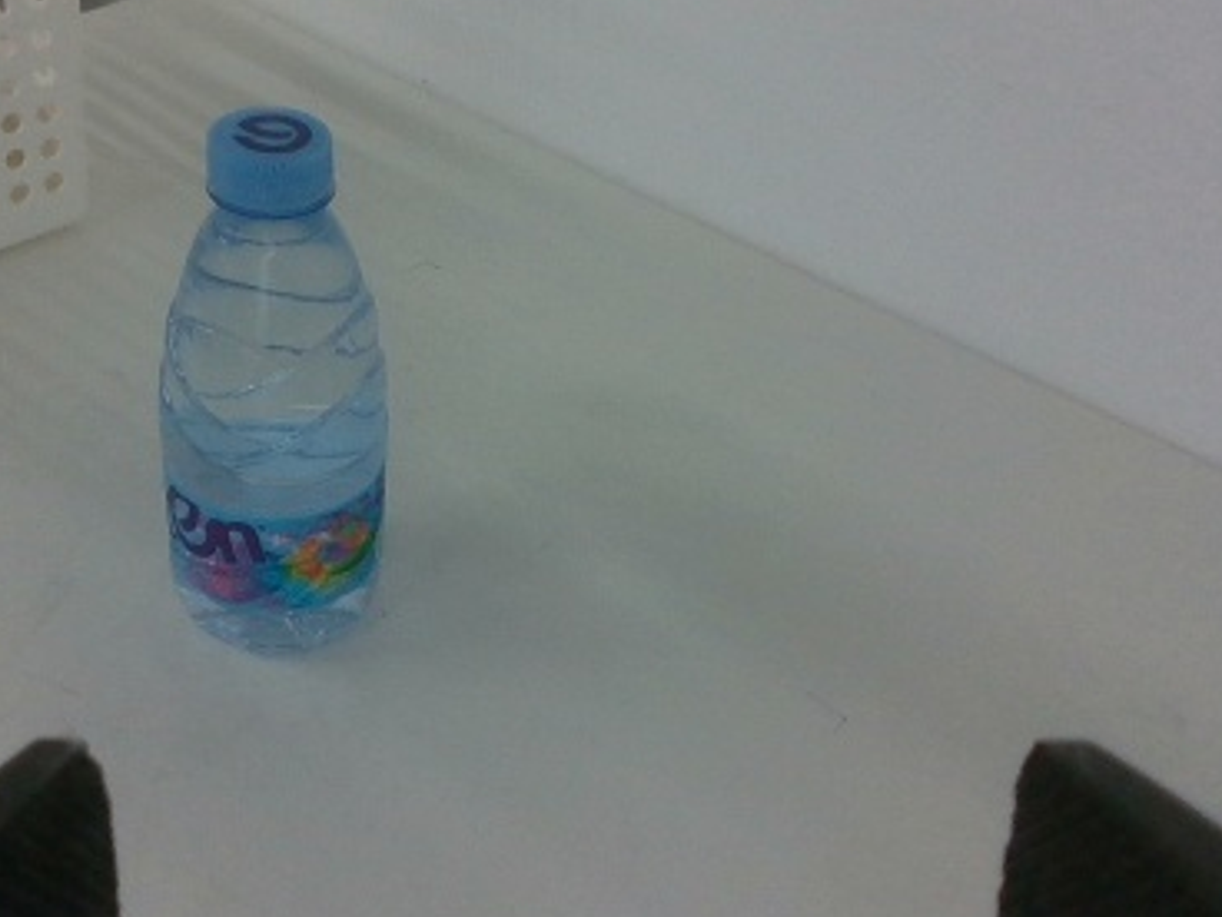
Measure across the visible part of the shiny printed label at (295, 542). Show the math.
Physical size ≈ 5.9 cm
Endpoints: (173, 549), (375, 539)
Apparent size = √((375 - 173)² + (549 - 539)²) = 202 px
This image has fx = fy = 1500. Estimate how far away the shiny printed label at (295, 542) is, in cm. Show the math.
Distance = focal length · physical size / apparent size = 1500 · 5.9 / 202 = 43.8 cm
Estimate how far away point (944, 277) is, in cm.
61.4
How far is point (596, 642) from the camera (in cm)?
47.5
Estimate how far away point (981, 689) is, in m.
0.472
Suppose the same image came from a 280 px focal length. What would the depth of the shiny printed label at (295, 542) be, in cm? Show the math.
Distance = focal length · physical size / apparent size = 280 · 5.9 / 202 = 8.2 cm
